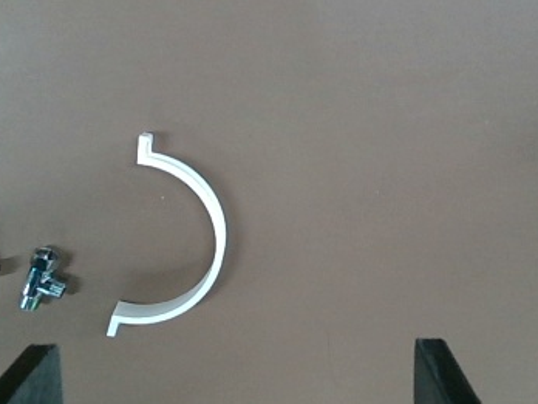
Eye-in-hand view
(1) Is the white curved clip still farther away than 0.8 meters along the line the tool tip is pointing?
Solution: No.
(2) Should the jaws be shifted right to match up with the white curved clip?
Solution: No.
